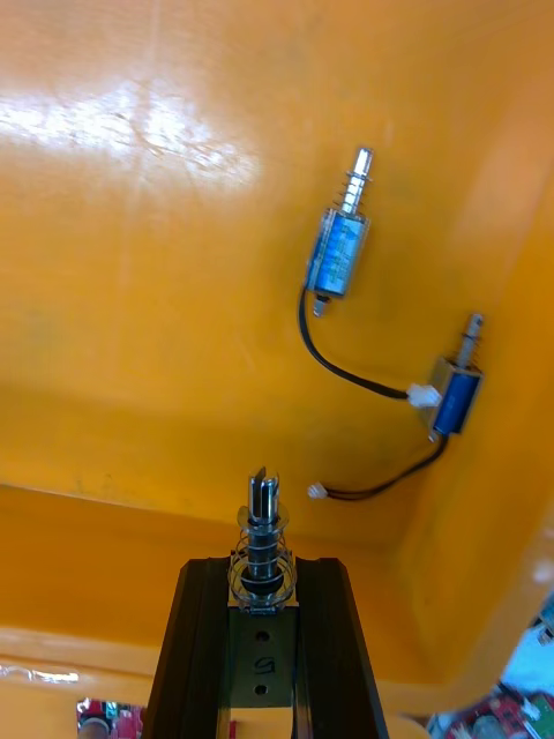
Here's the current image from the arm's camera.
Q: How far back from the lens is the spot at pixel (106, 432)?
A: 8.0 in
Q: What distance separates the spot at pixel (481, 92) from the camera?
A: 6.2 in
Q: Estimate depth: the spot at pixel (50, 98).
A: 6.2 in
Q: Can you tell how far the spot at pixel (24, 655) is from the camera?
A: 6.4 in
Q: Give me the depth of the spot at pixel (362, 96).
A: 6.2 in
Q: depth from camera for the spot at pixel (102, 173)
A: 6.5 in
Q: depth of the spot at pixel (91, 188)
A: 6.6 in
